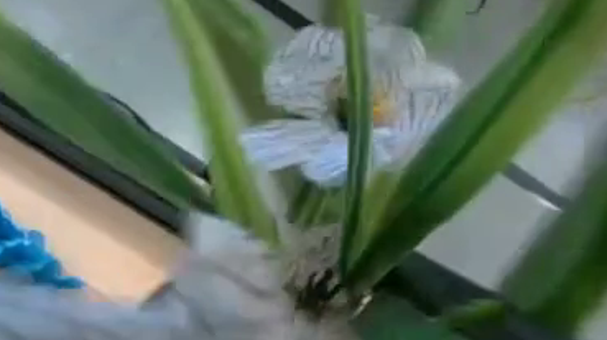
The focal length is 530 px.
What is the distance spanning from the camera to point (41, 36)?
1.24 metres

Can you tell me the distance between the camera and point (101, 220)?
31.1cm

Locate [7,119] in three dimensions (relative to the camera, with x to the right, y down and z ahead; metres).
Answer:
(-0.175, -0.030, 0.304)

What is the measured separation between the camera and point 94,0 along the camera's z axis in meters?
1.34

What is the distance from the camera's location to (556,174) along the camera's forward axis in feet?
5.94

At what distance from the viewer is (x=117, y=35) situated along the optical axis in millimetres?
1332

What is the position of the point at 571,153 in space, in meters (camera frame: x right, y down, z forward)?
(0.907, -0.056, 1.883)

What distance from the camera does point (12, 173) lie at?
0.30 m

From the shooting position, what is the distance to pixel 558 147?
1872 millimetres

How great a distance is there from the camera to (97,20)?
132.4 centimetres

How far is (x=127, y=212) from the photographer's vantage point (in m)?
0.32
